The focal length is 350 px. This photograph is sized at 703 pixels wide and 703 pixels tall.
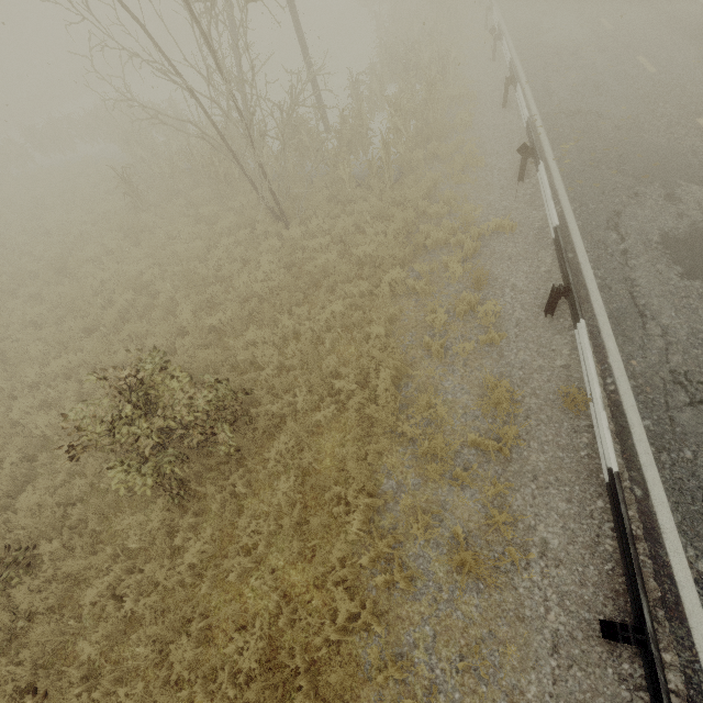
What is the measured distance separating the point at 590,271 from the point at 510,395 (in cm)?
361

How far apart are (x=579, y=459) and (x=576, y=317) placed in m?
2.35

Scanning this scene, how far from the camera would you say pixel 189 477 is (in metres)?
6.45

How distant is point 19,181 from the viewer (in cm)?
1853

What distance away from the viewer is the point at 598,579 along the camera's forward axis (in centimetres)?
442

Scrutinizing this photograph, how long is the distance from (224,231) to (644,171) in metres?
11.9

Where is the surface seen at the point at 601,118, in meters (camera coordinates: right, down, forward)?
(7.42, -6.93, 10.44)

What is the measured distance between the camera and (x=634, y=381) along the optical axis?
564 cm

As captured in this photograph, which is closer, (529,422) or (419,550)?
(419,550)

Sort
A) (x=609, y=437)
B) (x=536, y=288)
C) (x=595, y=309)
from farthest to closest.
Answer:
(x=536, y=288)
(x=595, y=309)
(x=609, y=437)

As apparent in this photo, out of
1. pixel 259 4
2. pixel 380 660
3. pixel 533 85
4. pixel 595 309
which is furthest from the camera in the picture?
pixel 259 4

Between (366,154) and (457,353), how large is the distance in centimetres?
965

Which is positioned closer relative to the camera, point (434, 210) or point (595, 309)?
point (595, 309)

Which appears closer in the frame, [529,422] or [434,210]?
[529,422]

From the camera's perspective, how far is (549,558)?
4652 mm

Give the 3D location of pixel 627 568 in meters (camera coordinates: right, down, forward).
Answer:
(3.21, 2.52, 4.09)

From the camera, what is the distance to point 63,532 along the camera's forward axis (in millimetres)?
6207

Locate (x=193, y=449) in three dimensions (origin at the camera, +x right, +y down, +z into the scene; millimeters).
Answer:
(-3020, 1884, 6734)

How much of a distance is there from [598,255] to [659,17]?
14939 mm

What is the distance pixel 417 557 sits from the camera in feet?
16.3

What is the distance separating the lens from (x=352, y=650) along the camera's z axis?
4457 millimetres
